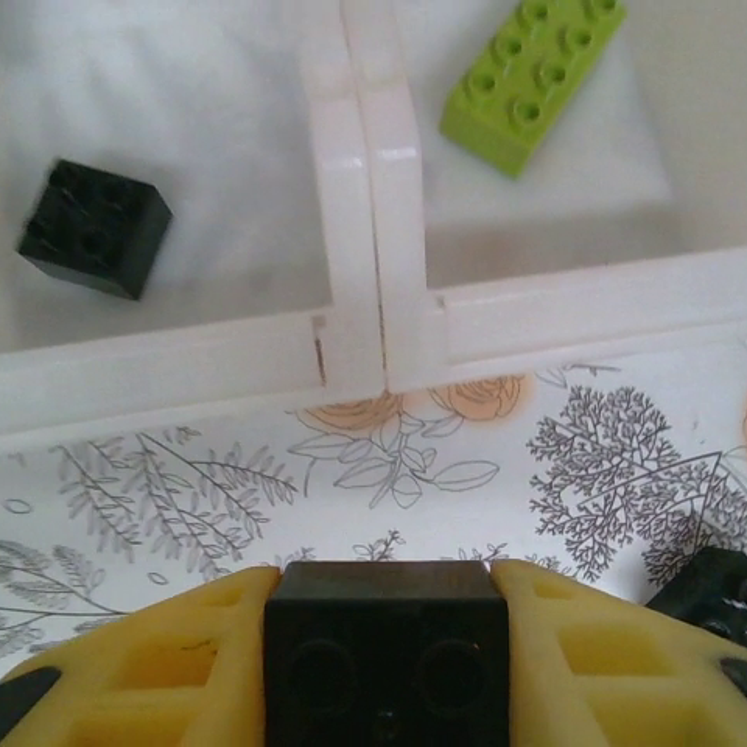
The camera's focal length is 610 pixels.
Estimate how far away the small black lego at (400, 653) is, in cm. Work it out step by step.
Physical size ~ 3.1 cm
Edges: (265, 653), (508, 653)
Size in the image = 508 - 265 = 243 px
Distance = focal length * physical size / size in the image = 610 * 3.1 / 243 = 7.8 cm
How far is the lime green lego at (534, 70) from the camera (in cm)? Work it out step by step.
Physical size ~ 3.1 cm
Edges: (491, 41), (571, 96)
Size in the image = sqrt((571 - 491)**2 + (96 - 41)**2) = 97 px
Distance = focal length * physical size / size in the image = 610 * 3.1 / 97 = 19.5 cm
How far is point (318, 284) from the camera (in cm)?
19.4
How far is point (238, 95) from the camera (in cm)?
20.6
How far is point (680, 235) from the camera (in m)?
0.20
